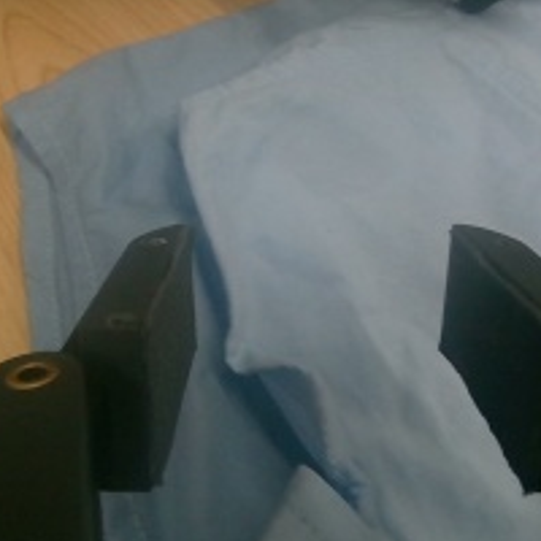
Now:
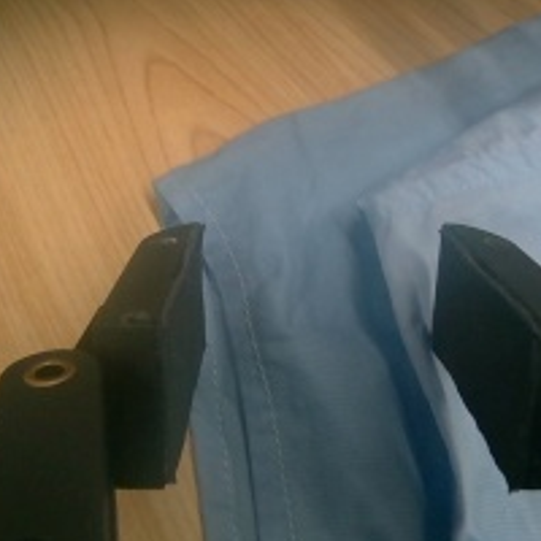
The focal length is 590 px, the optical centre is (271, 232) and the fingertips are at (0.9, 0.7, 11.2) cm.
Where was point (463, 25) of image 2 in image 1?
out of view
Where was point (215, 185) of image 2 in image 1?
[56, 107]
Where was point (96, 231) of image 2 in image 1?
out of view
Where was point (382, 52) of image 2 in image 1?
out of view
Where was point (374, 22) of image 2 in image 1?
out of view
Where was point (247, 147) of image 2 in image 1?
[83, 74]
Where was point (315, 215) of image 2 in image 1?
[138, 122]
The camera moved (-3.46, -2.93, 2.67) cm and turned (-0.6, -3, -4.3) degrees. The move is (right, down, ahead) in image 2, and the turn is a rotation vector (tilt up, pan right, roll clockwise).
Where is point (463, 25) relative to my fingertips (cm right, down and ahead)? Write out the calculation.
Match in image 1: out of view, so can't triangulate
Estimated depth ≈ 17.9 cm
Right of the camera = (x − centre x) × depth ÷ focal length = (463 − 271) × 17.9 ÷ 590 = 5.8 cm
Down from the camera = (y − centre y) × depth ÷ focal length = (25 − 232) × 17.9 ÷ 590 = -6.3 cm
Offset = (right, down, depth) − fingertips = (5.8, -6.3, 17.9) − (0.9, 0.7, 11.2) = (4.9, -7.0, 6.7) cm
Would closing now pinch that exact spot? no
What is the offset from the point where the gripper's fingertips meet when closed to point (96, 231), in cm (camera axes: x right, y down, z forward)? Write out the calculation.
Match in image 1: out of view, so can't triangulate
Estimated depth ≈ 13.2 cm
Right of the camera = (x − centre x) × depth ÷ focal length = (96 − 271) × 13.2 ÷ 590 = -3.9 cm
Down from the camera = (y − centre y) × depth ÷ focal length = (231 − 232) × 13.2 ÷ 590 = 0.0 cm
Offset = (right, down, depth) − fingertips = (-3.9, 0.0, 13.2) − (0.9, 0.7, 11.2) = (-4.8, -0.7, 2.0) cm
Would closing now pinch that exact spot? no
